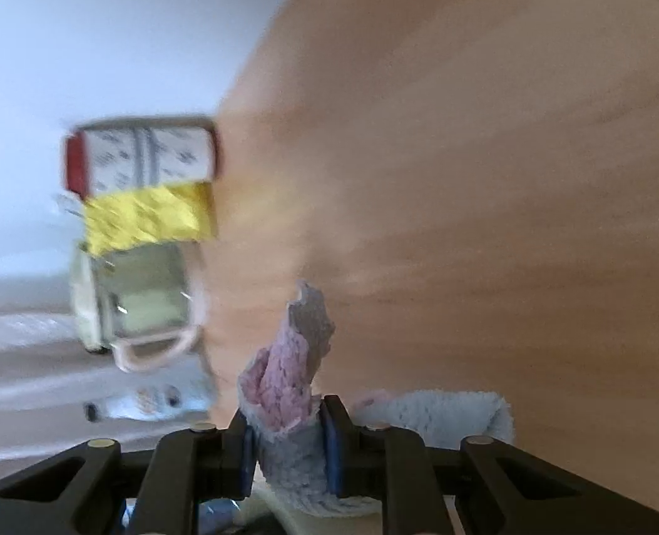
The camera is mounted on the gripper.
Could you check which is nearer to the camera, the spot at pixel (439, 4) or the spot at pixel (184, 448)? Going with the spot at pixel (184, 448).
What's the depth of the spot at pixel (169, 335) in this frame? The depth is 0.752 m.
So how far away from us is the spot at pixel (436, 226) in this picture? Somewhere near 0.240 m.
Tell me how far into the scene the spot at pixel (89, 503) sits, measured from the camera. 0.063 m from the camera.
